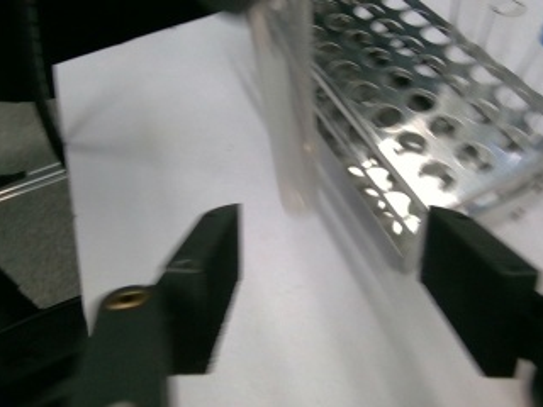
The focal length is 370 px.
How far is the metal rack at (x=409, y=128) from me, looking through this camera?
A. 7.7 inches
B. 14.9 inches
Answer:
A.
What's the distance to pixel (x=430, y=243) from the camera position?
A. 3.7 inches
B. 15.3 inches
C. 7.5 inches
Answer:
A.
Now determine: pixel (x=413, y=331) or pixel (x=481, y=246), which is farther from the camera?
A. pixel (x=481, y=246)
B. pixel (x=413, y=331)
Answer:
B.
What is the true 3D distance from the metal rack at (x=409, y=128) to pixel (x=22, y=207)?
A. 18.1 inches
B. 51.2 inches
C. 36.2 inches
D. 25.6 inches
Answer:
B.
